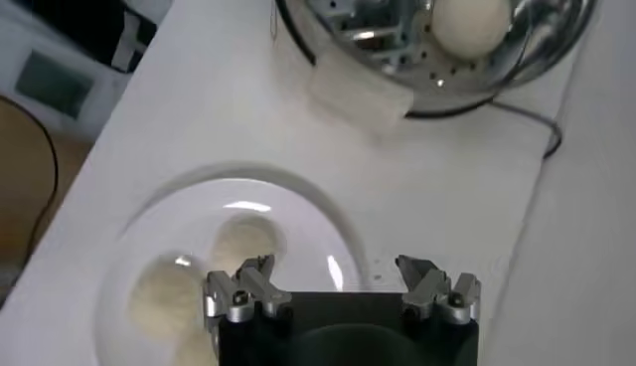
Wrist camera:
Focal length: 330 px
what is distance of point 370,339 to the camera
Answer in mm. Return JSON.
=> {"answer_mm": 131}
what is distance of point 531,188 to the camera
Answer in mm. Return JSON.
=> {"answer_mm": 508}
what is distance of point 305,78 to the camera
Answer in mm. Return JSON.
=> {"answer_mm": 461}
